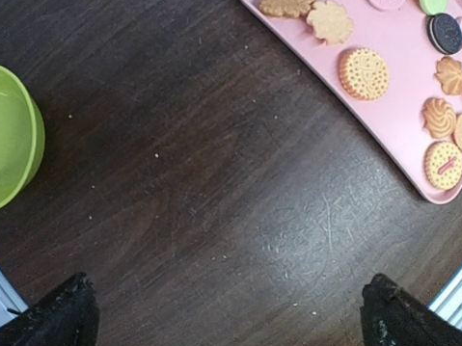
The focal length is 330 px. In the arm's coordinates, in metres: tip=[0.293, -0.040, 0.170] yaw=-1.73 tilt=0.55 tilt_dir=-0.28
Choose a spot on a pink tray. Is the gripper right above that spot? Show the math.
Pink tray: pixel (396, 43)
Going straight down, the gripper lands at: (215, 219)
Error right in the picture ~ 0.177 m
Error up in the picture ~ 0.160 m
Picture right, in the arm's axes = (cos(yaw), sin(yaw)) = (cos(-1.73), sin(-1.73)) = (-0.159, -0.987)
Picture up, in the arm's axes = (-sin(yaw), cos(yaw)) = (0.987, -0.159)
Move = error right * picture right + error up * picture up = 0.177 * (-0.159, -0.987) + 0.160 * (0.987, -0.159) = (0.130, -0.200) m
Target = tip + move = (0.293, -0.040) + (0.130, -0.200) = (0.423, -0.240) m
Length of the move = sqrt(0.130**2 + (-0.200)**2) = 0.239 m
Lined up (within 0.02 m)? 0.239 >= 0.02, so no
